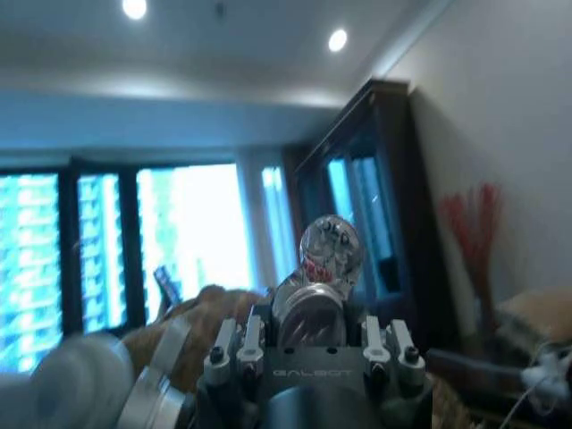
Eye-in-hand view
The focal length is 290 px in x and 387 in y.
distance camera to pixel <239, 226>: 3.0 m
